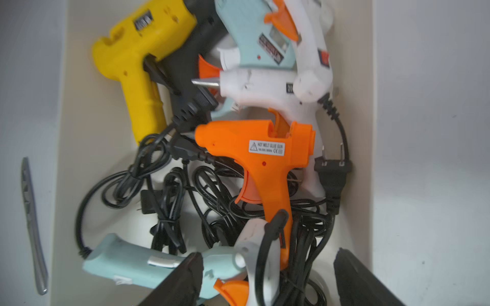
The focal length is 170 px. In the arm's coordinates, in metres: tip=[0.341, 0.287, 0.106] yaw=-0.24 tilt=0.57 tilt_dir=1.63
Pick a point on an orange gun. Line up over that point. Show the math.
Orange gun: pixel (245, 140)
Spot straight below the gripper: (260, 246)
Gap right in the image ≈ -0.013 m
Gap up in the image ≈ 0.064 m
Image right, in the arm's axes = (cos(yaw), sin(yaw)) = (cos(-0.24), sin(-0.24)) = (0.971, -0.238)
Image up, in the arm's axes = (-sin(yaw), cos(yaw)) = (0.238, 0.971)
Move = gap right × image right + gap up × image up = -0.013 × (0.971, -0.238) + 0.064 × (0.238, 0.971) = (0.003, 0.065) m
Goal = tip + move = (0.341, 0.287) + (0.003, 0.065) = (0.344, 0.352) m
Distance to move = √(0.003² + 0.065²) = 0.065 m
Lined up already (within 0.02 m)? 0.065 ≥ 0.02, so no
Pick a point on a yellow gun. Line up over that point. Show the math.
Yellow gun: pixel (154, 32)
Spot straight below the gripper: (260, 246)
Gap right in the image ≈ -0.095 m
Gap up in the image ≈ 0.155 m
Image right, in the arm's axes = (cos(yaw), sin(yaw)) = (cos(-0.24), sin(-0.24)) = (0.971, -0.238)
Image up, in the arm's axes = (-sin(yaw), cos(yaw)) = (0.238, 0.971)
Move = gap right × image right + gap up × image up = -0.095 × (0.971, -0.238) + 0.155 × (0.238, 0.971) = (-0.055, 0.173) m
Goal = tip + move = (0.341, 0.287) + (-0.055, 0.173) = (0.286, 0.460) m
Distance to move = √((-0.055)² + 0.173²) = 0.182 m
Lined up already (within 0.02 m)? 0.182 ≥ 0.02, so no
